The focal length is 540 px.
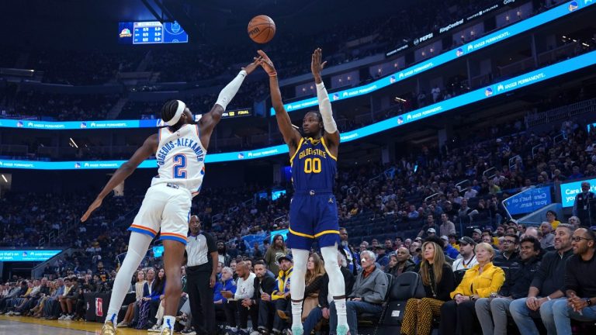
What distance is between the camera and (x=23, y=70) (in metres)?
38.9

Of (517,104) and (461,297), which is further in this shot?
(517,104)

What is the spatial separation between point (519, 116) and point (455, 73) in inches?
169

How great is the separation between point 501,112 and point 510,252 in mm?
23732

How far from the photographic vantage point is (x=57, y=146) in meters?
37.8

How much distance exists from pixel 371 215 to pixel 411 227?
394 cm

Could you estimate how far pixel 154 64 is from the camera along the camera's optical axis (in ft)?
140

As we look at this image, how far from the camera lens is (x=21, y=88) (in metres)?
38.4

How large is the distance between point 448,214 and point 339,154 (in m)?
20.1

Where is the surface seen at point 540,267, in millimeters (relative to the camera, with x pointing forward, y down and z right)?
(5676, 1049, 2551)

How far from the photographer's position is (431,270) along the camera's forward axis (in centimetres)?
657

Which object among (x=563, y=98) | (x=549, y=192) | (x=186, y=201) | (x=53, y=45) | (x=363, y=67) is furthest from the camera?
(x=53, y=45)

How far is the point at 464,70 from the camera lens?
30.0 meters

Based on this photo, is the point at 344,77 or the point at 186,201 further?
the point at 344,77

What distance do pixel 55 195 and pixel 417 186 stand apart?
1039 inches

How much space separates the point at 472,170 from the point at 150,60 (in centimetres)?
3026

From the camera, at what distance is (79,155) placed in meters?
36.9

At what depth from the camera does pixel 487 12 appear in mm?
26531

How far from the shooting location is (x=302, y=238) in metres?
4.89

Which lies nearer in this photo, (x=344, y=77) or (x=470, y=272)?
(x=470, y=272)

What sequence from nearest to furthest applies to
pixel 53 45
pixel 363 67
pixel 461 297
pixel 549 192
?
1. pixel 461 297
2. pixel 549 192
3. pixel 363 67
4. pixel 53 45

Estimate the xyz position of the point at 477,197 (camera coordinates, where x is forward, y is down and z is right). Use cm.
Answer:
(1728, 96, 575)

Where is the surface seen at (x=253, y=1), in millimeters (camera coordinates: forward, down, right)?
(36500, -11207, -3018)
